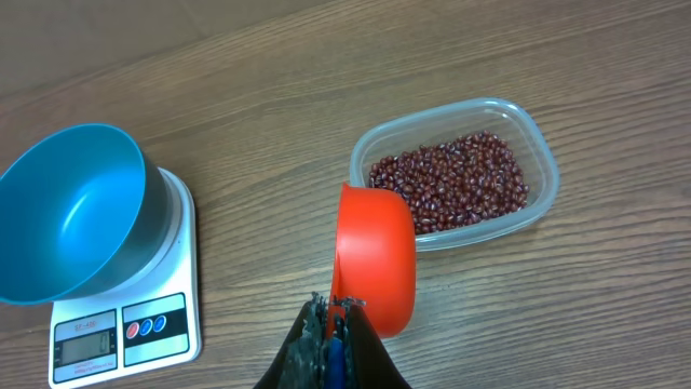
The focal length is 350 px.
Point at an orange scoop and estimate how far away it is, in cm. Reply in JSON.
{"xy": [375, 232], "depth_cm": 12.1}
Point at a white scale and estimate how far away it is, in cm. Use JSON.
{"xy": [125, 331], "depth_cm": 33.6}
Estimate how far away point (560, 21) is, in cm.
41.2
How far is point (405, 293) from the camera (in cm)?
11.8
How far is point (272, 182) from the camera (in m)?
0.40
